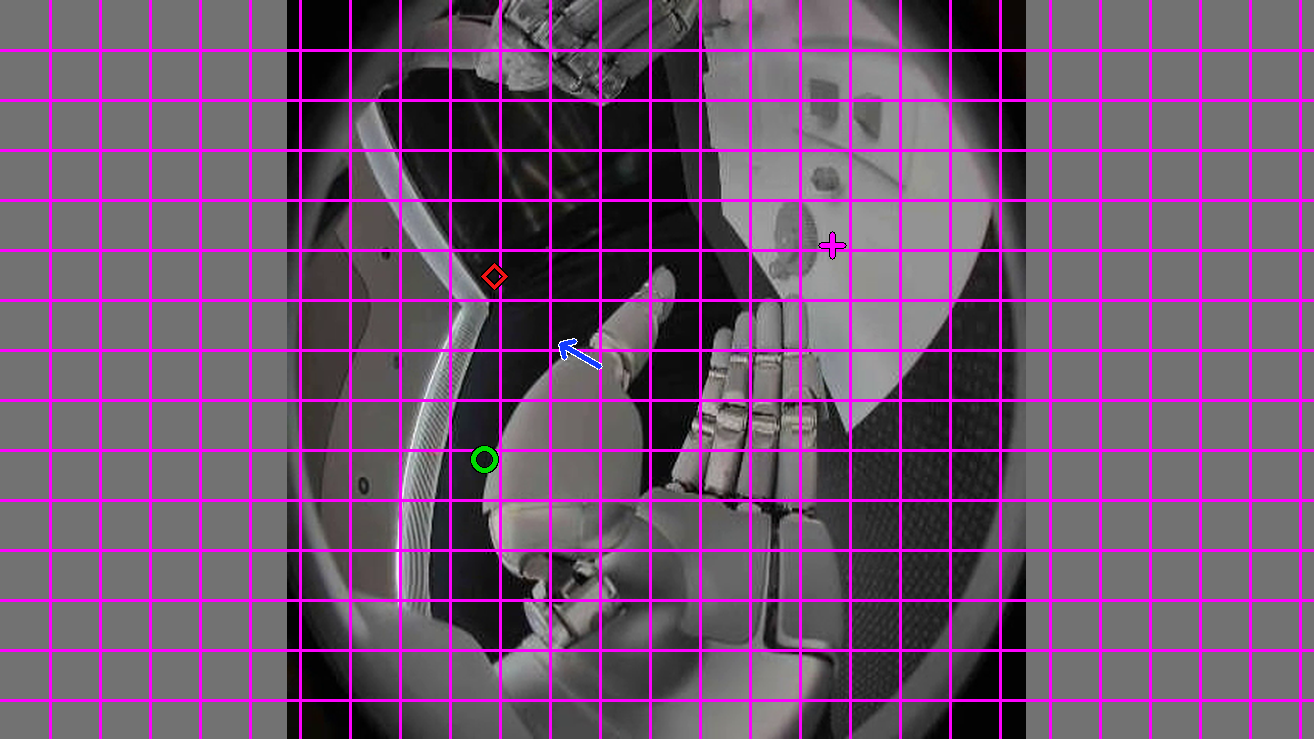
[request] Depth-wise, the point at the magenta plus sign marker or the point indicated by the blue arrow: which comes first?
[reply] the point at the magenta plus sign marker
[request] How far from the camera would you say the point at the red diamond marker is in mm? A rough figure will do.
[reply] 1424 mm
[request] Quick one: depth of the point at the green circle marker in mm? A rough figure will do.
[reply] 703 mm
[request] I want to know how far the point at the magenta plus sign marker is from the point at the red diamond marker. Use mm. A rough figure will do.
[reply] 2122 mm
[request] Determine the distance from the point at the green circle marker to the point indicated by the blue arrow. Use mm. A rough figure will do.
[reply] 563 mm
